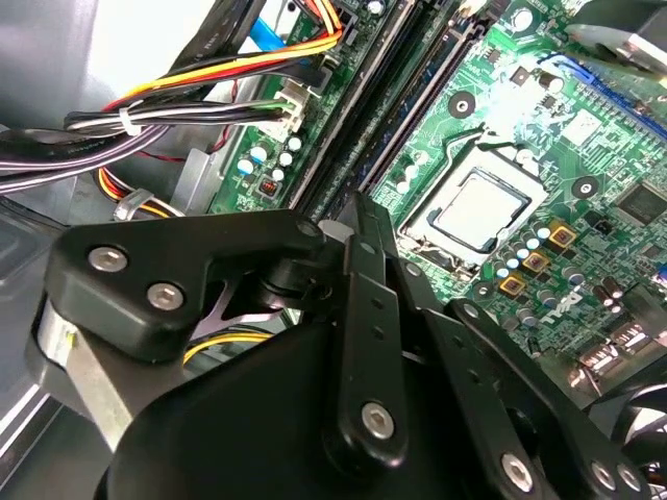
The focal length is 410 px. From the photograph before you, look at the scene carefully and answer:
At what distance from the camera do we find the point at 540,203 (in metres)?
0.200

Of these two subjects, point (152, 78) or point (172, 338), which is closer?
point (172, 338)

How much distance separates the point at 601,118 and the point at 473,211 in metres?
0.068

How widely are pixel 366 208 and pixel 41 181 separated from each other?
4.64 inches

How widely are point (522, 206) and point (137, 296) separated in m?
0.186

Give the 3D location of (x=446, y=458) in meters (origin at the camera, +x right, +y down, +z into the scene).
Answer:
(0.020, 0.037, 0.072)

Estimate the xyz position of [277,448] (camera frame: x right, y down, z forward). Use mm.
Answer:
(-8, 30, 61)

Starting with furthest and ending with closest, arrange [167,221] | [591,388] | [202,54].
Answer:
[591,388] → [202,54] → [167,221]

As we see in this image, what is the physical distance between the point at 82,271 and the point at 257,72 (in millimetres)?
96

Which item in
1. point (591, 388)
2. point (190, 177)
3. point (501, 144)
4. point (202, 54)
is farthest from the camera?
point (591, 388)

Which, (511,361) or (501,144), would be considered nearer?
(511,361)

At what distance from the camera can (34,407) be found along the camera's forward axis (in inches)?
6.61

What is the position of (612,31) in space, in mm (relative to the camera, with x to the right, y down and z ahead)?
(80, -61, 116)

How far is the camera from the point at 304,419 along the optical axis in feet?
0.220

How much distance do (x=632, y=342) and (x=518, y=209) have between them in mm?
115

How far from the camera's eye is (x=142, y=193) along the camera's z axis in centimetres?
20.6

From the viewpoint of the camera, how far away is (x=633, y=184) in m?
0.196

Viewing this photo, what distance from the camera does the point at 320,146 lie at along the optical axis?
18.5cm

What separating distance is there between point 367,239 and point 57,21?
0.190 m

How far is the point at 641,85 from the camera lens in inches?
4.98

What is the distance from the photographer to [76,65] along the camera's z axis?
207mm

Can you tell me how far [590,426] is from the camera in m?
0.094

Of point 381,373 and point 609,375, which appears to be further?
point 609,375
